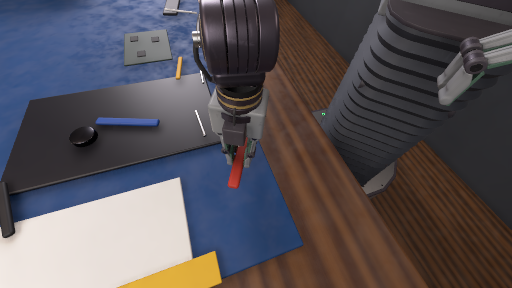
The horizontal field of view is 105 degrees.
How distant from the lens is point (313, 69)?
76.08 inches

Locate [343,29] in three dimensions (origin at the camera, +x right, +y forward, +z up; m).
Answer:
(0.869, 1.979, 1.137)

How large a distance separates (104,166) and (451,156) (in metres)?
1.912

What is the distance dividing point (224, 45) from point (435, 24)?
0.515 meters

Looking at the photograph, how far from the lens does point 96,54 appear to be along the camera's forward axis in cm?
66.4

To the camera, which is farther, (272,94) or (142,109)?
(272,94)

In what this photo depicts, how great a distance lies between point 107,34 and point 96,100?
1.202ft

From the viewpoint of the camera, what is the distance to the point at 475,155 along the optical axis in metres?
1.241

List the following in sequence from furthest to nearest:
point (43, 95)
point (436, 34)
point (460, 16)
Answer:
1. point (43, 95)
2. point (460, 16)
3. point (436, 34)

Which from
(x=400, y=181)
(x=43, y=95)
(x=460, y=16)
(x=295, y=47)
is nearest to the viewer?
(x=460, y=16)

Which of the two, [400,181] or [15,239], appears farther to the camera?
[400,181]

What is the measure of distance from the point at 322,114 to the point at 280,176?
896mm

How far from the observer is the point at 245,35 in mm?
183

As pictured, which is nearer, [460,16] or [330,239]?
[330,239]

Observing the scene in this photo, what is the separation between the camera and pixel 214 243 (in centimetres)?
37.0

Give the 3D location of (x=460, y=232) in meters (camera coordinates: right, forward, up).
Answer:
(1.175, 1.145, -0.508)

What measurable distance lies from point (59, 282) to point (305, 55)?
223.6cm

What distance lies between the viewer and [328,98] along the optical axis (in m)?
1.713

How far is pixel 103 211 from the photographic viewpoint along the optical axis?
0.384 metres

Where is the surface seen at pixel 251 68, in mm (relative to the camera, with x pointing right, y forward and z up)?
(-5, 210, 80)

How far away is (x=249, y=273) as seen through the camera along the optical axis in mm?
354

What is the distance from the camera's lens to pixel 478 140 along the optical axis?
1.210 metres

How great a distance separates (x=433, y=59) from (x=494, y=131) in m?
1.170
